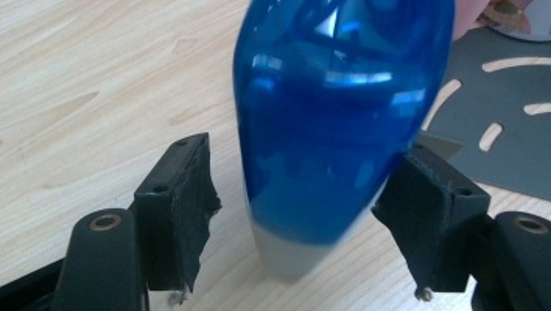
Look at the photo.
Query: what is distance of point (449, 98) to the camera
Result: 23.7 cm
Query: what is distance of point (543, 24) to the camera
Result: 23.8 cm
Query: what is distance of point (408, 192) to the camera
Result: 9.3 cm
Query: what is distance of point (75, 56) to the camera
Result: 25.6 cm
Query: what is distance of point (223, 299) to the camera
Result: 18.9 cm
Query: what is distance of point (182, 220) to the camera
Result: 7.8 cm
